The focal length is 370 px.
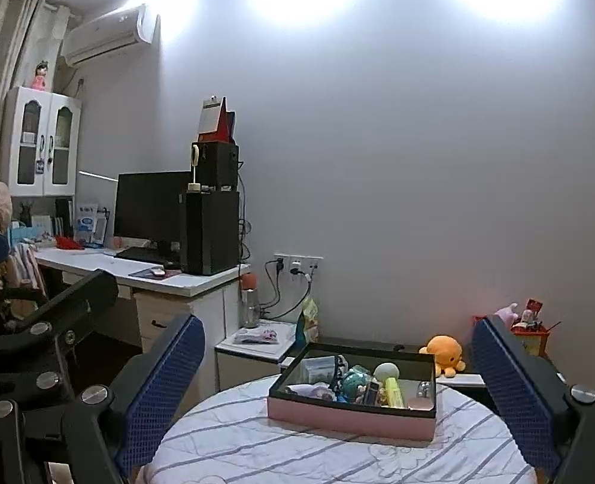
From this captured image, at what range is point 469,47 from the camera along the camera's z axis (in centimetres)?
141.3

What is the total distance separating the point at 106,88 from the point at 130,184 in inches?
33.87

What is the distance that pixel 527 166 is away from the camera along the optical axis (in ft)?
4.57

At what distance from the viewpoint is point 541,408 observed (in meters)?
0.07

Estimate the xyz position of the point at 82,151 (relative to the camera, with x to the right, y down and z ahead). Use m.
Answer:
(-1.546, -0.606, 2.250)

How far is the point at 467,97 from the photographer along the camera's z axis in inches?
57.03

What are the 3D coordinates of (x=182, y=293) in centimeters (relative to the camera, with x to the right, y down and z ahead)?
(-44.2, 19.7, 135.8)

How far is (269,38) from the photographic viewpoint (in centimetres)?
172.3

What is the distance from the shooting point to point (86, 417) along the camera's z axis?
7.2 centimetres

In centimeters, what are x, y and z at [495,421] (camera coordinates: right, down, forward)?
(33.0, 31.6, 51.4)

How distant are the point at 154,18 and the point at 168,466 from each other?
241.9 centimetres

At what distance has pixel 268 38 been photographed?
67.84 inches

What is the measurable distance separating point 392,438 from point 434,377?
0.548ft

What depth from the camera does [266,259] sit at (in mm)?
1829

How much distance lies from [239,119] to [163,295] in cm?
96.2

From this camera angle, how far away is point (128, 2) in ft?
6.75

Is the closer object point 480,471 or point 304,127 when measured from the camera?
point 480,471

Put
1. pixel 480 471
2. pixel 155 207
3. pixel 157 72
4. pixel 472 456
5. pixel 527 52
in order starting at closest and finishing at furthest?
1. pixel 480 471
2. pixel 472 456
3. pixel 527 52
4. pixel 155 207
5. pixel 157 72

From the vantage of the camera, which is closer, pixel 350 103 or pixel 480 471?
pixel 480 471

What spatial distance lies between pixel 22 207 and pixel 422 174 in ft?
8.12

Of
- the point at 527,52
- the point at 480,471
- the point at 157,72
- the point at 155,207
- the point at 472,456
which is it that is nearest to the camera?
the point at 480,471

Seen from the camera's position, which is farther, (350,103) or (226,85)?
(226,85)

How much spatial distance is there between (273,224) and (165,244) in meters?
0.61
